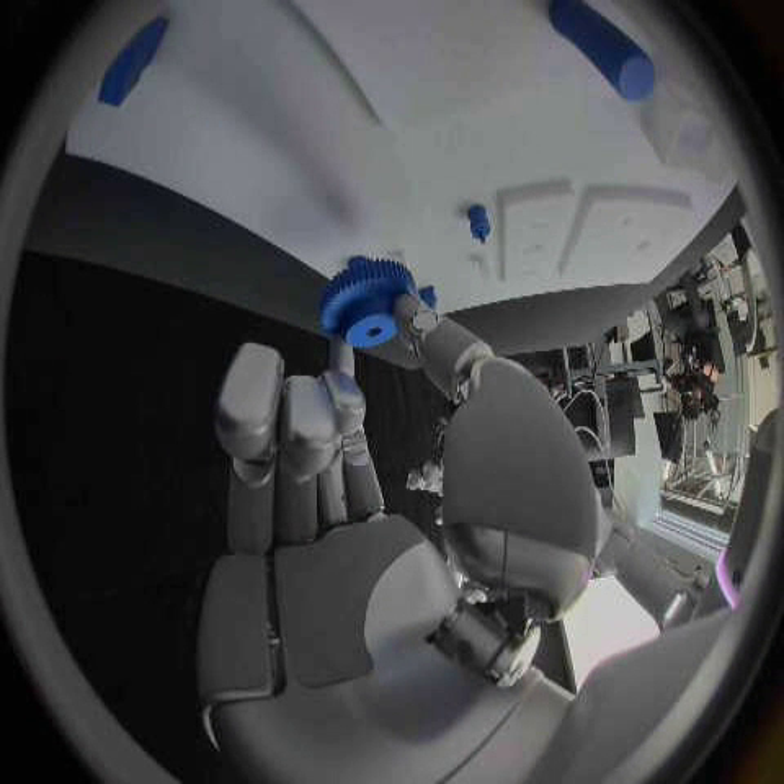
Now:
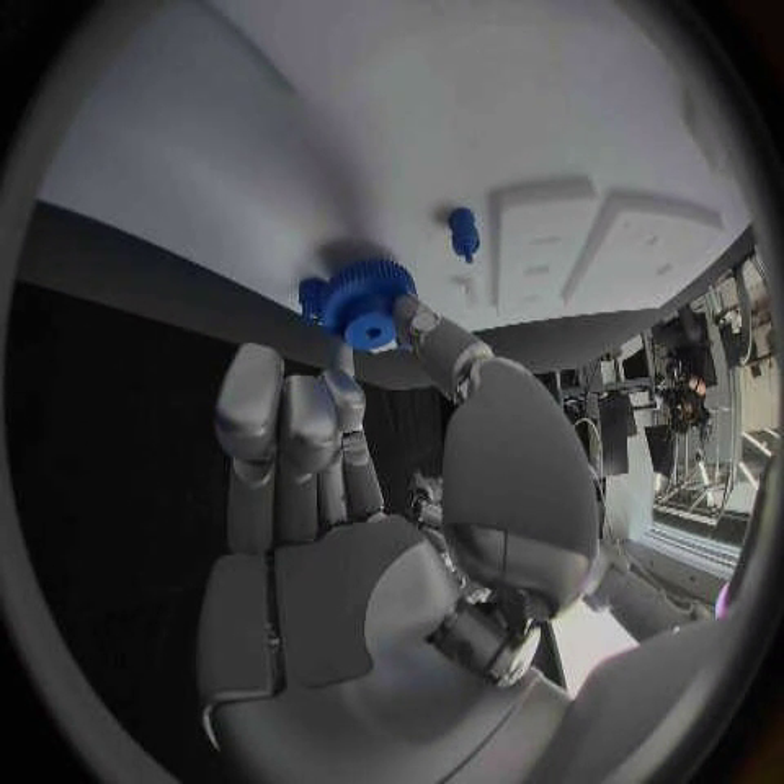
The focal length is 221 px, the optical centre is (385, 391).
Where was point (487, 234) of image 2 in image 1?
[496, 222]
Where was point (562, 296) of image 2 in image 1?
[557, 270]
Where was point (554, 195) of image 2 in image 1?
[542, 194]
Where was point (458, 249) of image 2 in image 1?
[475, 233]
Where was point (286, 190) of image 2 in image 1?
[355, 187]
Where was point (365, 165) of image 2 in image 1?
[413, 175]
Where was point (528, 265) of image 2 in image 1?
[527, 245]
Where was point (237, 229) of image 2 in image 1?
[308, 213]
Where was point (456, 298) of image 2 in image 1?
[471, 273]
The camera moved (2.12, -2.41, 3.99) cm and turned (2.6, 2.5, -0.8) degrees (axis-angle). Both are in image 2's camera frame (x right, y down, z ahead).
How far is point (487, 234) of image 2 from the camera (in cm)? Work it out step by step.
Same point in image 1: (496, 222)
Lens distortion: too large to triangulate
Estimated depth ~ 10.4 cm
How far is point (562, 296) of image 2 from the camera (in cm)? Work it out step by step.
Same point in image 1: (557, 270)
Lens distortion: too large to triangulate
Estimated depth ~ 15.2 cm
